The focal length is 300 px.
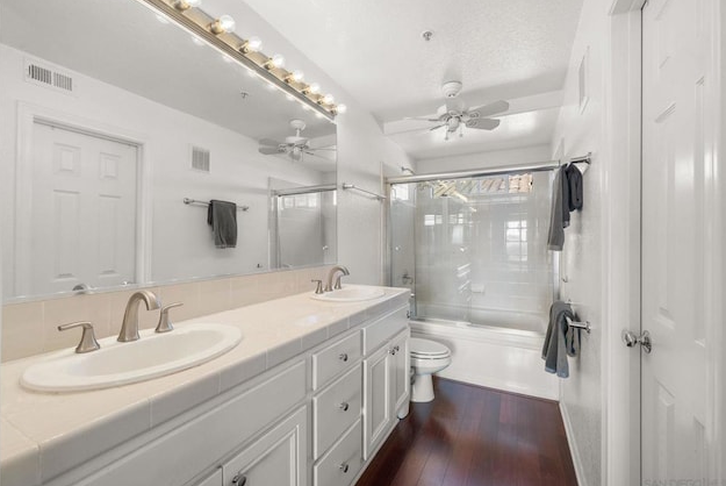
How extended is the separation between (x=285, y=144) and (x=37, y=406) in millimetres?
1550

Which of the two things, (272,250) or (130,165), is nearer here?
(130,165)

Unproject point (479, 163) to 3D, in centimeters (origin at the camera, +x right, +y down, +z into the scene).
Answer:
(147, -101, 378)

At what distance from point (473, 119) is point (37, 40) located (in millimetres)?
2357

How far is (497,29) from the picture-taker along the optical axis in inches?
68.2

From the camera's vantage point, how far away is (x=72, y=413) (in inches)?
22.8

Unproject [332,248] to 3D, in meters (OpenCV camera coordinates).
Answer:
(-0.23, 0.04, 2.19)

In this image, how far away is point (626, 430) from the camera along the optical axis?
103 cm

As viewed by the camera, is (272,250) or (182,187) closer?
(182,187)

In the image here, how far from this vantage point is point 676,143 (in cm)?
81

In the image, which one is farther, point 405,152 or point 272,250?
point 405,152

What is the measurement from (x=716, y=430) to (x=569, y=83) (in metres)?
2.10

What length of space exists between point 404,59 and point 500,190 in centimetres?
185

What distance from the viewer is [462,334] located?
8.75 feet

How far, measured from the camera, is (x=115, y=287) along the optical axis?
3.42 feet

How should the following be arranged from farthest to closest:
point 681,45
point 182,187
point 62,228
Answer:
point 182,187
point 62,228
point 681,45

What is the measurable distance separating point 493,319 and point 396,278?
1166 mm

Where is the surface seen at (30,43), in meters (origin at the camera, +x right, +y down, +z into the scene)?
(-0.99, -0.59, 0.87)

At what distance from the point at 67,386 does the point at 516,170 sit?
2.86m

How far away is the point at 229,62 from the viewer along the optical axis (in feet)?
4.79

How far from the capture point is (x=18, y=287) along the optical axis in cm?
84

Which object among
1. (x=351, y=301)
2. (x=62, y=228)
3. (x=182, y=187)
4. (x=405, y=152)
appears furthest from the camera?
(x=405, y=152)

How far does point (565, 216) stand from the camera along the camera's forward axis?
1.56 metres
